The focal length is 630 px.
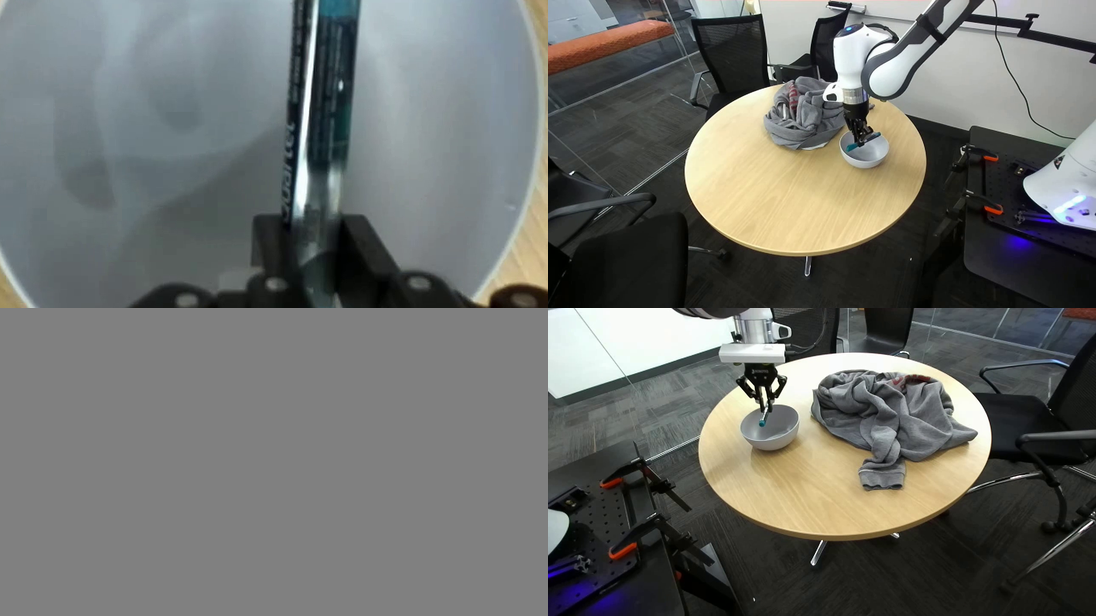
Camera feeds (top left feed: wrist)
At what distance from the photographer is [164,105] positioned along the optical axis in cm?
23.3

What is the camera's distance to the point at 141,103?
0.755ft

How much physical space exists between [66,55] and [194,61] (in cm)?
5.1

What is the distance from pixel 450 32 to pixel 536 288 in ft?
0.36

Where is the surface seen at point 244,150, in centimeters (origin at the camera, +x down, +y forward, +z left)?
(-0.1, 24.2, 1.2)

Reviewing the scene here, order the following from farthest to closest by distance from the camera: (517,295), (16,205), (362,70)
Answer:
1. (362,70)
2. (16,205)
3. (517,295)

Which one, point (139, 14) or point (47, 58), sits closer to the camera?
point (47, 58)

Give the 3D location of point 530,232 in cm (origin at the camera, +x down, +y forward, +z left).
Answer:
(3.4, 28.5, -10.9)

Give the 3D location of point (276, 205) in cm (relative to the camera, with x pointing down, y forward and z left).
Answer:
(2.0, 24.8, -0.1)

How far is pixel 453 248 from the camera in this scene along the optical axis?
220mm

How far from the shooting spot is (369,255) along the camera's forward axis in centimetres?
14.7

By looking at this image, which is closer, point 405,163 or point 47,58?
point 47,58

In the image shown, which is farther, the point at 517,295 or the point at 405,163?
the point at 405,163

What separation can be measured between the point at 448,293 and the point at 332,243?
3.6 centimetres

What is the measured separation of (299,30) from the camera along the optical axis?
0.481 feet

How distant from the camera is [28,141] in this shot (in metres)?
0.19

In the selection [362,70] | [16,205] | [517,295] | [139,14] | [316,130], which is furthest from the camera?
[362,70]

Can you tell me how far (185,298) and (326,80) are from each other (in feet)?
0.20

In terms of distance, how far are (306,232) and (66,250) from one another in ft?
0.29

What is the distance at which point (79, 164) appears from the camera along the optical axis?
0.708 feet

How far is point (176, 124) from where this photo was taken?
235 mm

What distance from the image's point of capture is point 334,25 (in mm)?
145
